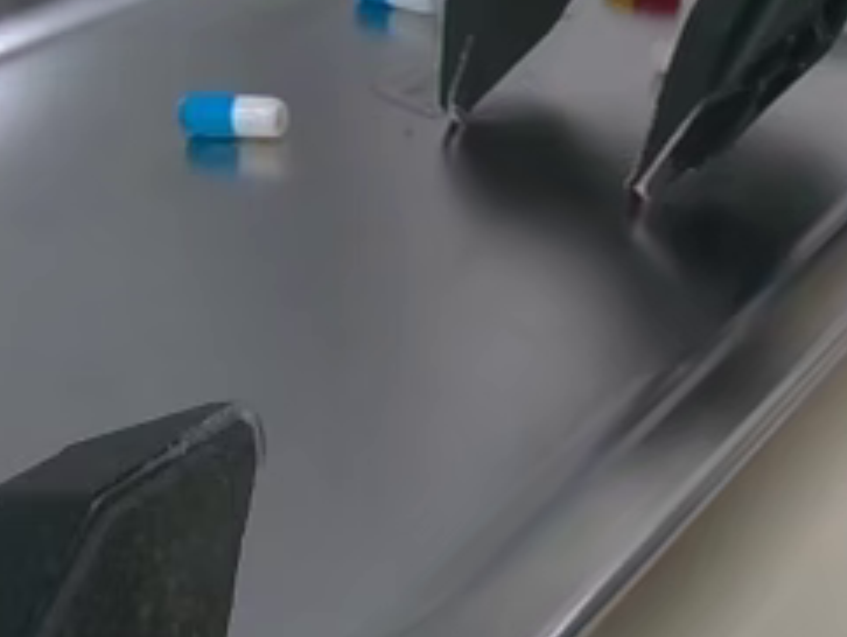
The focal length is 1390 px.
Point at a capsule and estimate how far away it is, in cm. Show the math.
Pixel: (204, 113)
Edge pixels: (180, 115), (288, 115)
Size in the image = 288 − 180 = 108 px
True size ≈ 1.9 cm
Depth = focal length × true size ÷ size in the image = 1390 × 1.9 ÷ 108 = 24.5 cm
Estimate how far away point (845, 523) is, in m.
0.172
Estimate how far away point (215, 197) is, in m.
0.229
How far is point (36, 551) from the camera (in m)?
0.071
